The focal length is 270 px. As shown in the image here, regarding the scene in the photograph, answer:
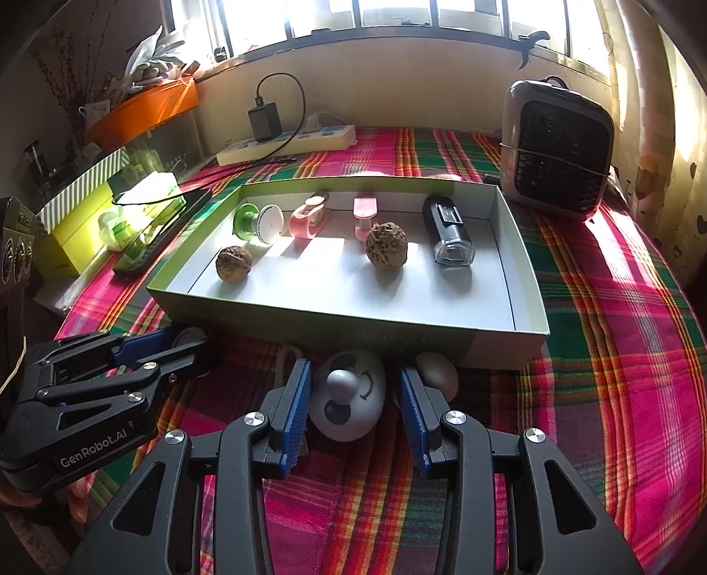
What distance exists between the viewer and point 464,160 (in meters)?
0.328

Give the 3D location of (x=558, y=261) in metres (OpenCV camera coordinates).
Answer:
(0.167, -0.023, 0.177)

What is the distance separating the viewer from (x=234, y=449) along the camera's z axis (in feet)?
0.200

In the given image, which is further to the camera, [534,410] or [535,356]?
[535,356]

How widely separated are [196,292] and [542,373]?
0.802 ft

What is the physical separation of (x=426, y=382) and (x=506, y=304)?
84 millimetres

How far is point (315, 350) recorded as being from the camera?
0.144 meters

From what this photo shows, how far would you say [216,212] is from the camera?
0.216 meters

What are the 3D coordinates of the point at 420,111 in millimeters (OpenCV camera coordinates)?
(128, -334, 431)

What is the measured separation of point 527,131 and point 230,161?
464mm

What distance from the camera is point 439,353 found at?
120mm

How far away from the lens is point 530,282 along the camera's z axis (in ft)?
0.410

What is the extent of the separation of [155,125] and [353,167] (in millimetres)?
397

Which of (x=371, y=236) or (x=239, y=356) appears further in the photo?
(x=371, y=236)

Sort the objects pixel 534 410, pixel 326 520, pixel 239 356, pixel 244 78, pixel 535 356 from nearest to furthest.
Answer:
pixel 326 520
pixel 534 410
pixel 535 356
pixel 239 356
pixel 244 78

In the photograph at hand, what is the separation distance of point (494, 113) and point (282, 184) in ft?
1.428

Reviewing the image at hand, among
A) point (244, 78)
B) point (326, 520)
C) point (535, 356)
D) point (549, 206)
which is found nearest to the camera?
point (326, 520)

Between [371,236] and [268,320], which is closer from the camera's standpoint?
[268,320]

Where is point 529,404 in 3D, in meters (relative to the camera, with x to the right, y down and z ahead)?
(0.091, 0.059, 0.110)

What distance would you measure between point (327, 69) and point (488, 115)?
31.6 cm

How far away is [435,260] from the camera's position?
17.8 centimetres

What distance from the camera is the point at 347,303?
169 mm

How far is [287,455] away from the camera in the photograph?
0.223 ft
